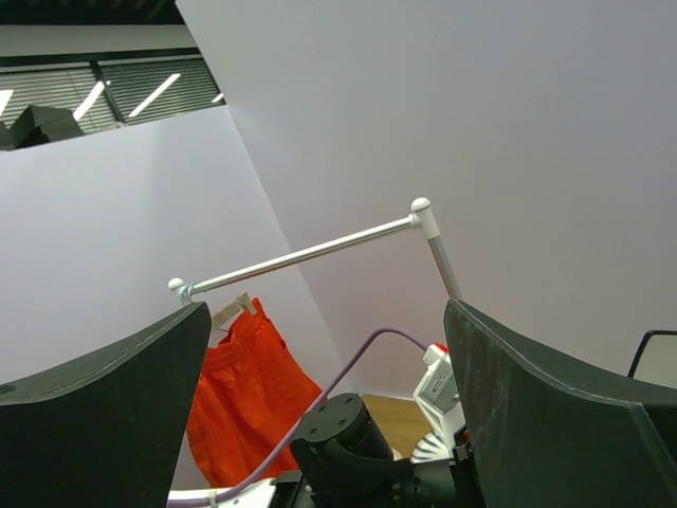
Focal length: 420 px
Q: Distance, the surface at (372, 141) to the surface at (425, 167)?
A) 228 millimeters
B) 136 millimeters
C) 383 millimeters
D) 81 millimeters
A: B
Q: Distance, the surface at (516, 26) to the surface at (229, 152)?
A) 354 millimeters
B) 757 millimeters
C) 1618 millimeters
D) 3460 millimeters
A: B
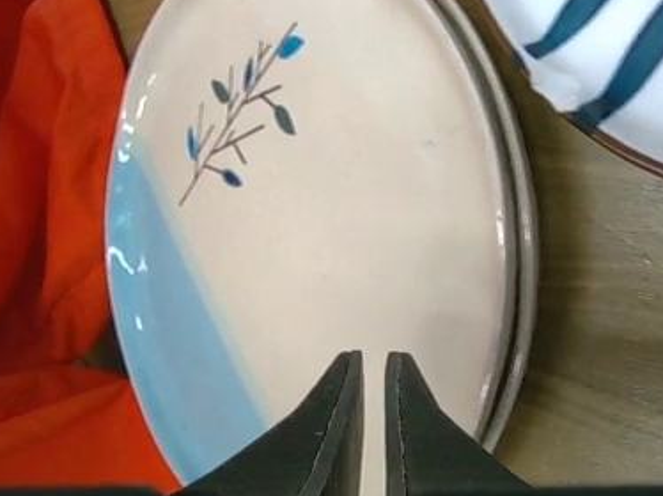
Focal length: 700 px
Q: Distance, the surface at (311, 218) to the surface at (589, 266)?
A) 52 millimeters
B) 166 millimeters
C) 297 millimeters
D) 93 millimeters
A: D
Q: Distance, the surface at (538, 73) to the surface at (197, 197)?
A) 83 millimeters
B) 154 millimeters
C) 284 millimeters
A: B
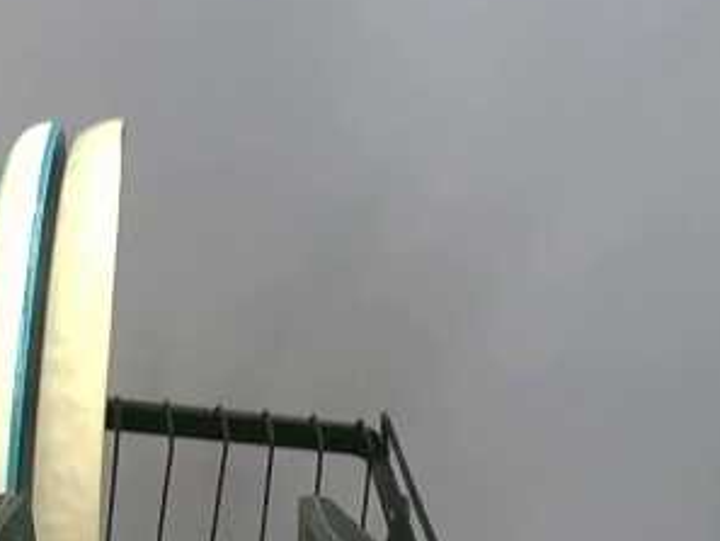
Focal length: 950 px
Q: Distance, the surface at (566, 338) to the surface at (561, 340)? In millimeters, please.
A: 3 millimeters
Q: Distance, the surface at (699, 234) to the surface at (670, 282)?
A) 16 millimeters
B) 52 millimeters
C) 29 millimeters
D) 93 millimeters
A: C
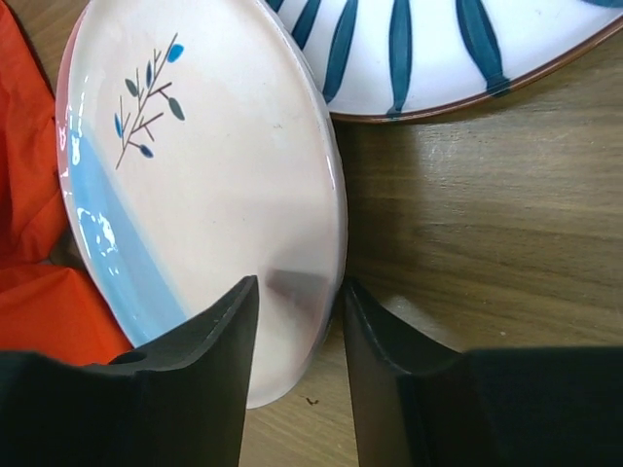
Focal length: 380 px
Q: Distance, the surface at (95, 130) to the surface at (21, 162)?
A) 16 millimeters
B) 117 millimeters
C) 60 millimeters
D) 31 millimeters
A: B
Q: Distance, the surface at (510, 113) to the surface at (96, 322)?
A) 74 millimeters
B) 149 millimeters
C) 300 millimeters
D) 37 millimeters
A: C
